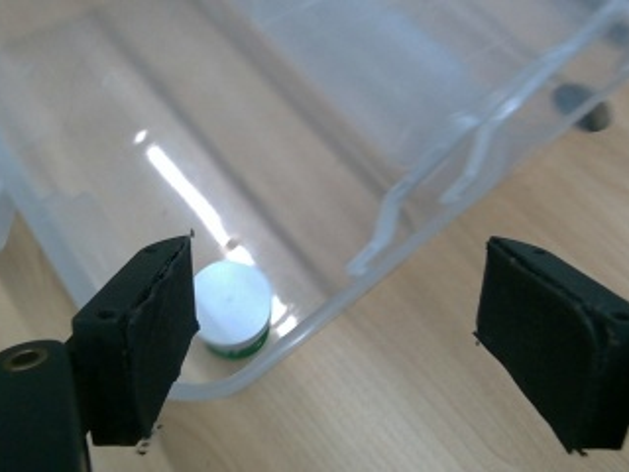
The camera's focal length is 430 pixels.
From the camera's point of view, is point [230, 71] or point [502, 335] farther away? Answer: point [230, 71]
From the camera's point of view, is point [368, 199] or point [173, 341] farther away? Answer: point [368, 199]
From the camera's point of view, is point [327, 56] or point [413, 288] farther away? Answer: point [327, 56]
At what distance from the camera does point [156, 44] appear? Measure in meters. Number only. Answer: 0.324
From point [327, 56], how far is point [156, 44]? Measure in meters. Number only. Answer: 0.134
